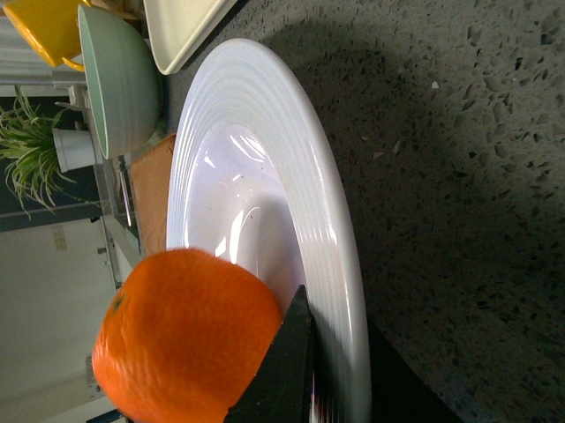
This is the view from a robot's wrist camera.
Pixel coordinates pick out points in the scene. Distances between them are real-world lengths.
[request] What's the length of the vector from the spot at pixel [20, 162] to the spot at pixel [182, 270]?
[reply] They're about 156.6 cm apart.
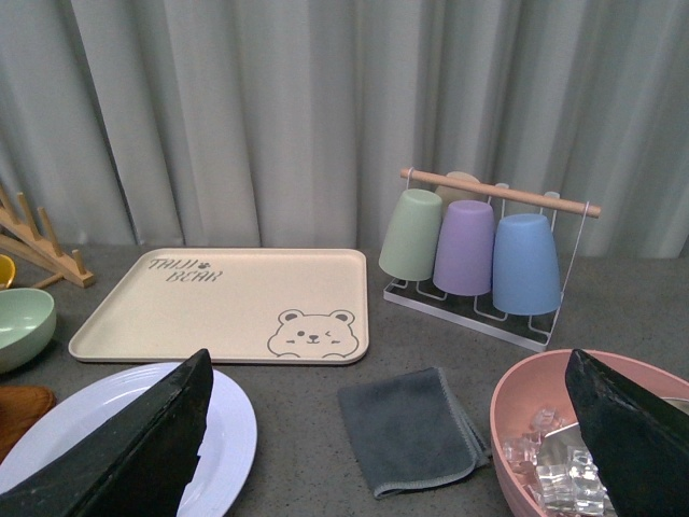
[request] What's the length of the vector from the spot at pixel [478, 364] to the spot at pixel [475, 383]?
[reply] They're about 3.5 cm apart.
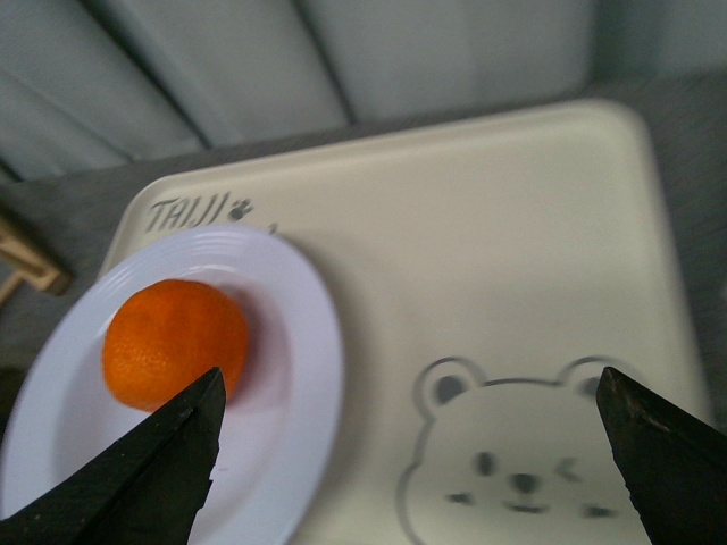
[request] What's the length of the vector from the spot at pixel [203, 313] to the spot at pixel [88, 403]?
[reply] They're about 12.3 cm apart.
